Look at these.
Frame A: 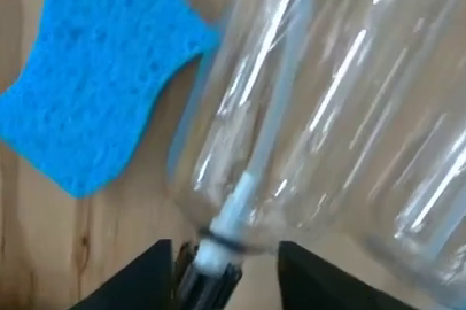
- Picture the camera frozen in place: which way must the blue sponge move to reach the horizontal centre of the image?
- right
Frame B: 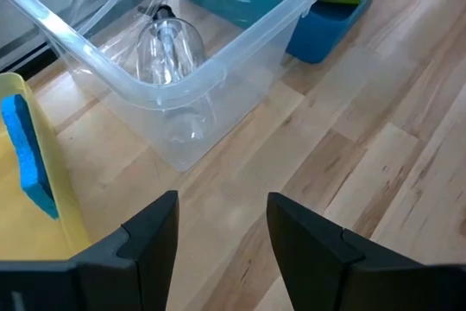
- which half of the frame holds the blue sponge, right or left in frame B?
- left
